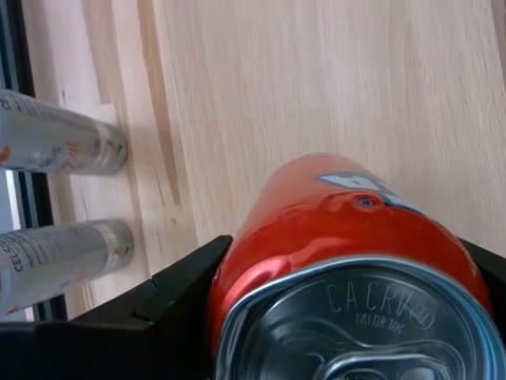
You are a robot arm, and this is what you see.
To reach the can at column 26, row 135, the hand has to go left.
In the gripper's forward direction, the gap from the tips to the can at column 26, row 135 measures 133 mm.
